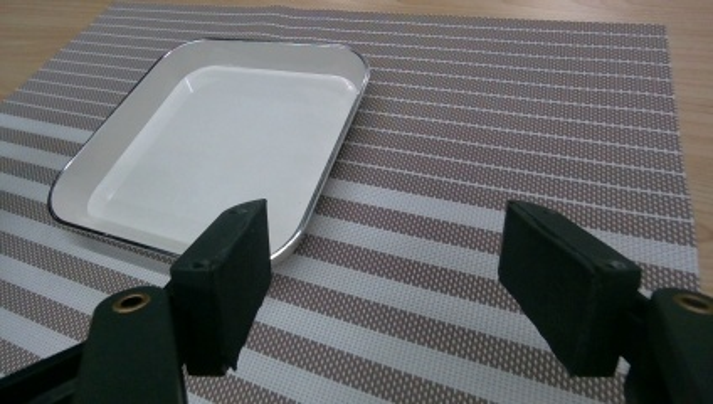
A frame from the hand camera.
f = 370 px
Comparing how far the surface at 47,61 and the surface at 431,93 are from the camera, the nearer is the surface at 431,93.
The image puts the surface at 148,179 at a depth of 21.4 cm.
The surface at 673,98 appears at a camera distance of 18.5 cm.
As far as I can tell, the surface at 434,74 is 22.4 cm from the camera.
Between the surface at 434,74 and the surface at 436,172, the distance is 7.5 cm.
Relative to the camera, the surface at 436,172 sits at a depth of 18.4 cm.
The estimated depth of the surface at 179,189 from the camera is 20.6 cm.
